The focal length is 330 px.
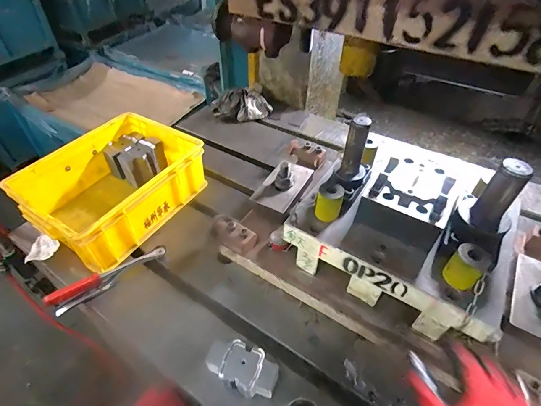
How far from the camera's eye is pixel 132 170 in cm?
77.2

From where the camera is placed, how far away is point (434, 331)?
19.78 inches

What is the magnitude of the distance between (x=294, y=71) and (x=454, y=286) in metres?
0.810

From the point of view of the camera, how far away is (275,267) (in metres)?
0.624

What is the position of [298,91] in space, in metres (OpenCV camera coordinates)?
(0.090, -0.370, 1.100)

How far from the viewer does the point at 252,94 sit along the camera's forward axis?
103.7cm

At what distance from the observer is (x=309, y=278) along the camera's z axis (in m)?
0.604

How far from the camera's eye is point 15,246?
777mm

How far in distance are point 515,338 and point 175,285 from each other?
56.2cm

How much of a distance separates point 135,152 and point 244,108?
40.0cm

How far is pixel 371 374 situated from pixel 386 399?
36 millimetres

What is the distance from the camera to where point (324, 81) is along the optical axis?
1175mm

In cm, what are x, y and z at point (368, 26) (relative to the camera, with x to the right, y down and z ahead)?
(9.1, -16.7, 31.6)

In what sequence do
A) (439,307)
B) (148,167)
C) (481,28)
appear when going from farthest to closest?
1. (148,167)
2. (439,307)
3. (481,28)

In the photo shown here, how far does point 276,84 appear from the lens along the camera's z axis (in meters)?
1.135

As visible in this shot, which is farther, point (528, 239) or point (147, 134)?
point (147, 134)

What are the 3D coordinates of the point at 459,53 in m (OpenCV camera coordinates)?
(0.162, -0.129, 0.292)

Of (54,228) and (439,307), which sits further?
(54,228)

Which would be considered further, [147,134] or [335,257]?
[147,134]

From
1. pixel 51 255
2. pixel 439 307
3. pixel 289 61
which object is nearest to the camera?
pixel 439 307

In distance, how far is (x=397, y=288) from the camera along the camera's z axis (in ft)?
1.659

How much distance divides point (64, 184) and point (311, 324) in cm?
67.9

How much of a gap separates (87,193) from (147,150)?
22.0 centimetres
